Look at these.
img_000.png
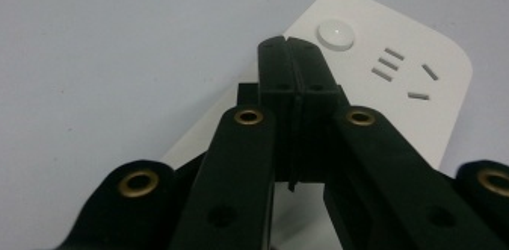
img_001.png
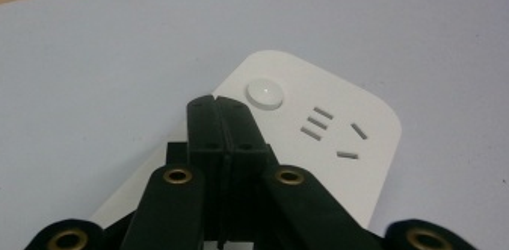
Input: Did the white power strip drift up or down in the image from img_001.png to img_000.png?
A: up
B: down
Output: A: up
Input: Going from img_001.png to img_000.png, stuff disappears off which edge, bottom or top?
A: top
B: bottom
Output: A: top
